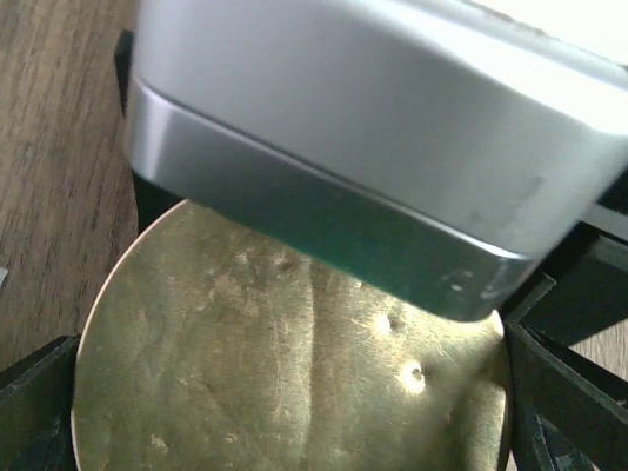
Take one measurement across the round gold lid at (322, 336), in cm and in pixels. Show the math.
Real size ~ 8.0 cm
Opposite edges: (82, 336), (502, 336)
Apparent size = 502 - 82 = 420 px
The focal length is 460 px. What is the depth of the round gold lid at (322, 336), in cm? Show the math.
Distance = focal length * real size / apparent size = 460 * 8.0 / 420 = 8.8 cm
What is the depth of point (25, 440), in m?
0.073
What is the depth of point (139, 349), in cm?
8.4
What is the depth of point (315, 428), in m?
0.084
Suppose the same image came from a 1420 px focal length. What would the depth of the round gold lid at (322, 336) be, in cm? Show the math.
Distance = focal length * real size / apparent size = 1420 * 8.0 / 420 = 27.0 cm
